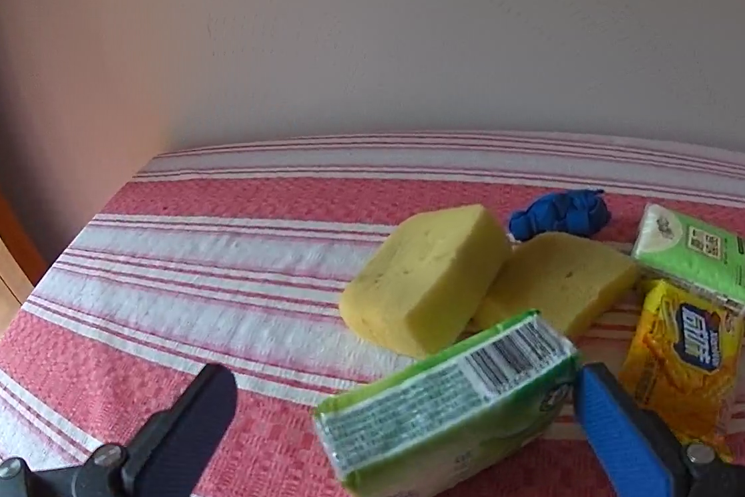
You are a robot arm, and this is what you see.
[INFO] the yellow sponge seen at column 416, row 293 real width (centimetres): 6.7
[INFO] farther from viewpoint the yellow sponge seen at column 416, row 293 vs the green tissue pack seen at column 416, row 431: yellow sponge
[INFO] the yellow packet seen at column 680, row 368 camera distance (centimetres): 11.7
